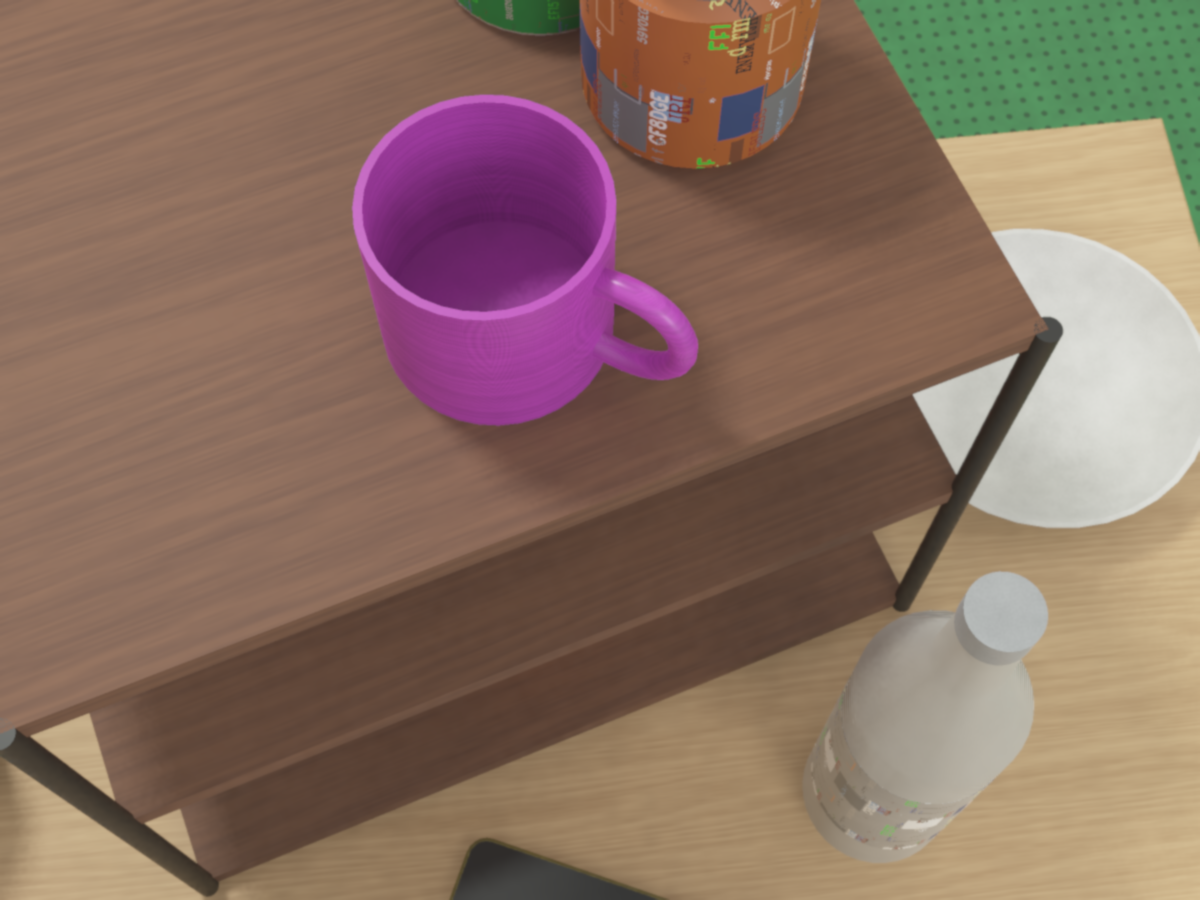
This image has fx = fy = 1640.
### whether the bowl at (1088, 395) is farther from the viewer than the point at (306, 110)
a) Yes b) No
a

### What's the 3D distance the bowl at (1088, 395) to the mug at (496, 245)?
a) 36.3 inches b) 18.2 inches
b

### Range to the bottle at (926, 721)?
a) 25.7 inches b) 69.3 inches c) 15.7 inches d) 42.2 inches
a

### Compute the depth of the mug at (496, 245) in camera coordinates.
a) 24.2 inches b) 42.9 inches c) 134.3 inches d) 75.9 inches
a

